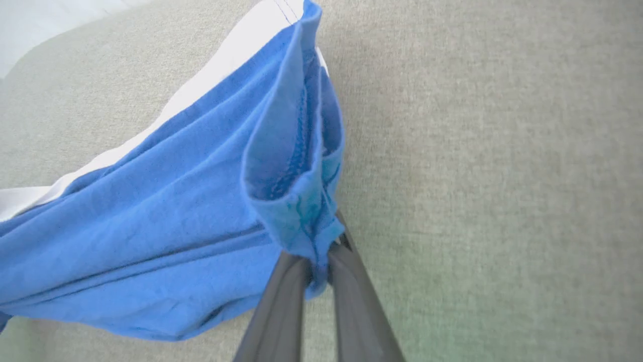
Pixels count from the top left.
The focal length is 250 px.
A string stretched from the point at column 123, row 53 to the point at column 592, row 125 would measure 400mm.
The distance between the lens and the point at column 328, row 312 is 117mm.
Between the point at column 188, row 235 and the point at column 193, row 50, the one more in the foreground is the point at column 188, row 235.
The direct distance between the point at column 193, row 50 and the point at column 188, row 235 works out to 185mm.
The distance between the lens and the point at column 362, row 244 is 121mm.
